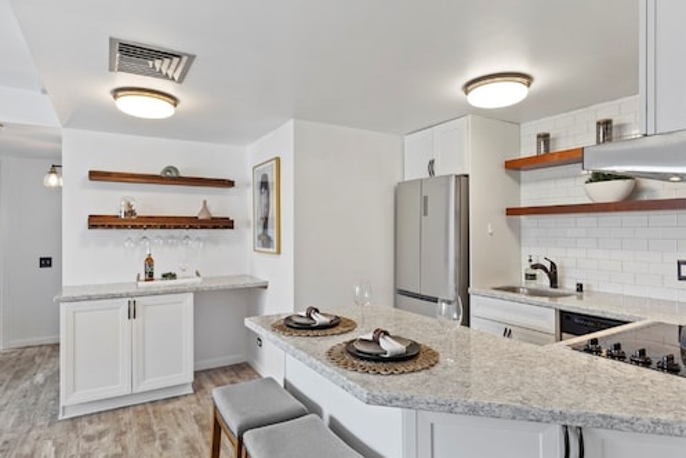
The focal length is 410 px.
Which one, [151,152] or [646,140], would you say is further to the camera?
[151,152]

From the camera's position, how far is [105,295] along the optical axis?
310 centimetres

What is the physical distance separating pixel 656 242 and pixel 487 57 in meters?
1.74

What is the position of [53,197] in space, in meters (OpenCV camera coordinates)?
(-3.48, -0.38, 4.88)

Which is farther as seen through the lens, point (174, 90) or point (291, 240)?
point (291, 240)

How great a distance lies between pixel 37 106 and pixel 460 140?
11.2 feet

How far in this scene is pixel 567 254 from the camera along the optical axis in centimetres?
318

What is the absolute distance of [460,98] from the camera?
2.79 meters

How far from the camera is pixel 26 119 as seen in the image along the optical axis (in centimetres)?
322

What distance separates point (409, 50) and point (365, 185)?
1671 millimetres

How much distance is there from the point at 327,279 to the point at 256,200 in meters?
1.24

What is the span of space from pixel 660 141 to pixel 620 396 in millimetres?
715

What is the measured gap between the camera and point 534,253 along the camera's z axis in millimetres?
3423

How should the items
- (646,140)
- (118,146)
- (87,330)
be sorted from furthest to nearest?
(118,146) > (87,330) > (646,140)

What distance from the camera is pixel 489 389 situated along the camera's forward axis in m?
1.14

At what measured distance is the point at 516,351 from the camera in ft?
4.88

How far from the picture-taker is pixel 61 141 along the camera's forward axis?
3.84m

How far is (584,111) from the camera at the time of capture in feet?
9.86

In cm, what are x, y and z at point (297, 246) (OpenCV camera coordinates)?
(-36, 14, 325)

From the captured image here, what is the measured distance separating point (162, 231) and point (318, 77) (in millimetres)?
2377

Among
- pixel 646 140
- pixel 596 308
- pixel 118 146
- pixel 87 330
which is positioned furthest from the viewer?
pixel 118 146

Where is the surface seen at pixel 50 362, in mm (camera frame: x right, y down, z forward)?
(-3047, 1385, 4242)

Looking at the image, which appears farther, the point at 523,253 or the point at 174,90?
the point at 523,253
